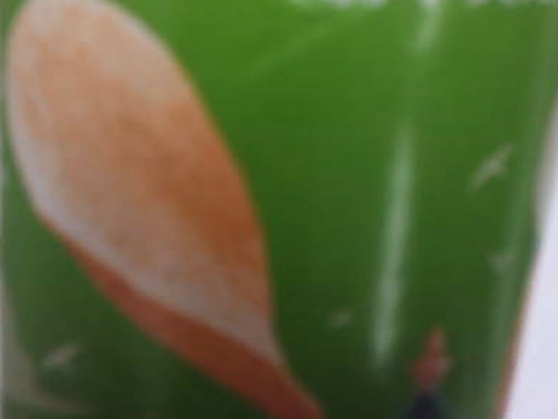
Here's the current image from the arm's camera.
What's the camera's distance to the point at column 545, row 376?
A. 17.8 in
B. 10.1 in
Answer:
B
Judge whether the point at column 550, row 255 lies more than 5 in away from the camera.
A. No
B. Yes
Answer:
B
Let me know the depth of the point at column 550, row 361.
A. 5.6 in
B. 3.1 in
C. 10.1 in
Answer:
C
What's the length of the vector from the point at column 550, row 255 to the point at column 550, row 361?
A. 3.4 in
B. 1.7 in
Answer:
B
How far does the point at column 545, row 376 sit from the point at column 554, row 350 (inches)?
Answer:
0.4 in
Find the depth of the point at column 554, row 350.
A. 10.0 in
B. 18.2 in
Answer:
A
